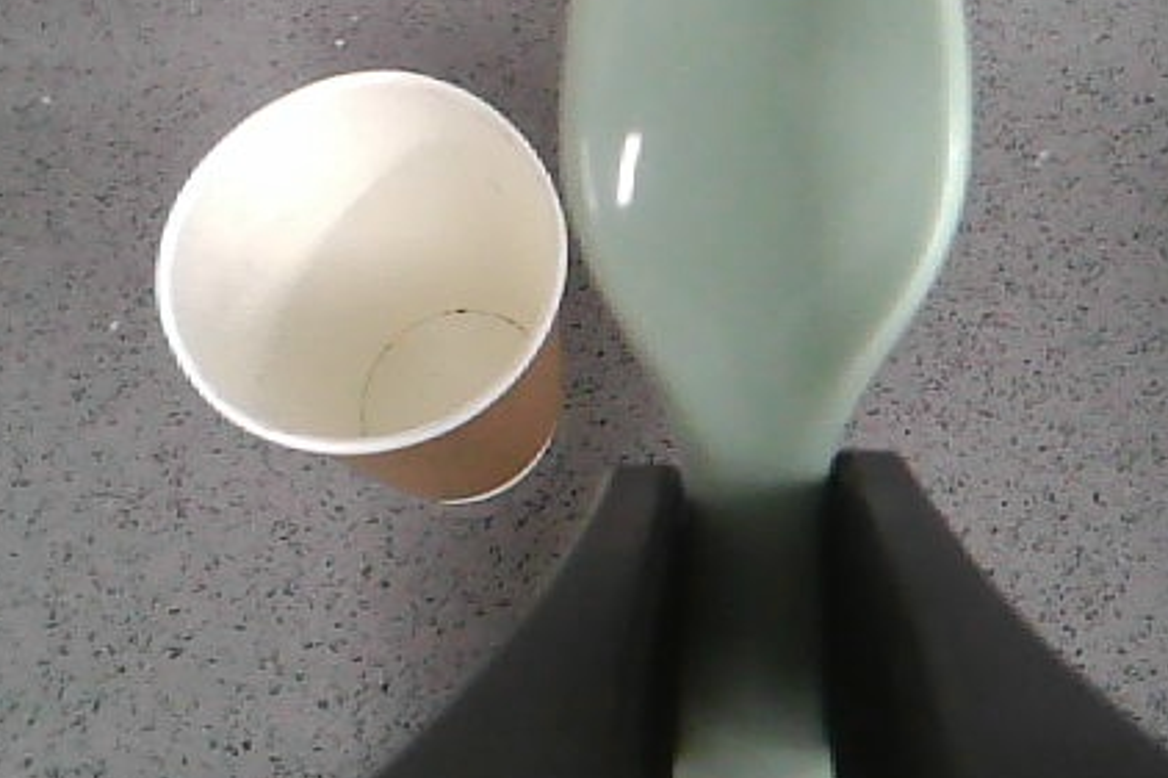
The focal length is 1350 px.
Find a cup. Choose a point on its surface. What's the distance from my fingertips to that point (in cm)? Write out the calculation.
Where the fingertips would meet: pixel (749, 543), depth ≈ 12.0 cm
Cup: pixel (363, 258), depth ≈ 37.7 cm
Forward = object depth - fingertip depth = 37.7 - 12.0 = 25.7 cm
Right of the fingertips ≈ -10.6 cm
Down from the fingertips ≈ -1.5 cm
Straight-line distance = √(forward² + right² + down²) = √(25.7² + (-10.6)² + (-1.5)²) = 27.8 cm
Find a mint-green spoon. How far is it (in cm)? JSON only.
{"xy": [768, 51], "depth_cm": 12.3}
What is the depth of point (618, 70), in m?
0.12
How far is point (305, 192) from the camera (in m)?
0.34
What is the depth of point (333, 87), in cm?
31.4
